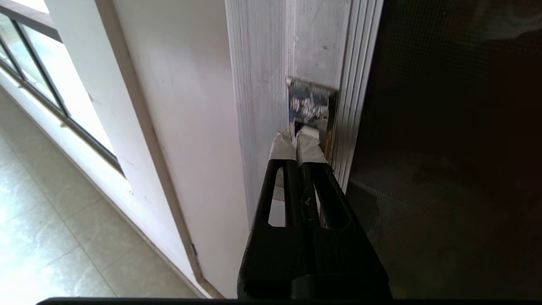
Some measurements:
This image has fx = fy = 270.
| point column 116, row 276 distance from lens (cm) | 158 |
| point column 137, row 264–point column 108, row 281 distance (cm) | 17 |
| point column 116, row 276 → point column 82, row 284 length (cm) | 19 |
